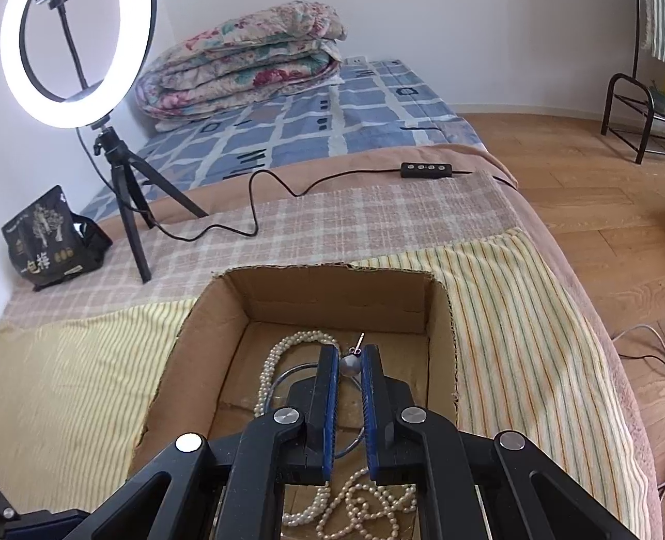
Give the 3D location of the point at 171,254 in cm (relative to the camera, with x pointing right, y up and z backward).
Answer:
(-21.5, 2.1, -38.7)

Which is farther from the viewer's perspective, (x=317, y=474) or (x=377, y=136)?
(x=377, y=136)

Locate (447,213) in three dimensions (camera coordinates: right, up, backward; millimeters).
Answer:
(127, 63, -333)

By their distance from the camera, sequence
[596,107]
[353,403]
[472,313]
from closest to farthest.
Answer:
[353,403], [472,313], [596,107]

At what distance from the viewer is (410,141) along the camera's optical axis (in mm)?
510

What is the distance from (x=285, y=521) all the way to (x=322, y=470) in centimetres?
14.0

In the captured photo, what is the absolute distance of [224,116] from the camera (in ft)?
2.950

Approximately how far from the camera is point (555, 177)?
0.892 metres

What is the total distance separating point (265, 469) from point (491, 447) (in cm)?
5.6

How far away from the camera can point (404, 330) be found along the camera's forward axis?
0.231 metres

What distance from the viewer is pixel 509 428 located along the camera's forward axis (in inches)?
6.60

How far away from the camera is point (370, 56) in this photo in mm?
1225

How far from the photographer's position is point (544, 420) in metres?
0.162

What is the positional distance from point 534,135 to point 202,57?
137.3cm

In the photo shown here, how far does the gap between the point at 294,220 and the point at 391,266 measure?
14.1 cm

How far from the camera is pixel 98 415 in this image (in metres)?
0.228

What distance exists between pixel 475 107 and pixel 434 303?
61.97 inches

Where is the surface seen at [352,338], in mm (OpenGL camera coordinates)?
(15, -52, -239)

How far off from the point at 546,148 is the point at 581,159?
16.4 centimetres

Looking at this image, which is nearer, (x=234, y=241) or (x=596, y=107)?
(x=234, y=241)

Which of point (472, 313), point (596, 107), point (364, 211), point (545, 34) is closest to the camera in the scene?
point (472, 313)

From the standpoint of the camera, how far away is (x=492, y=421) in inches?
6.89
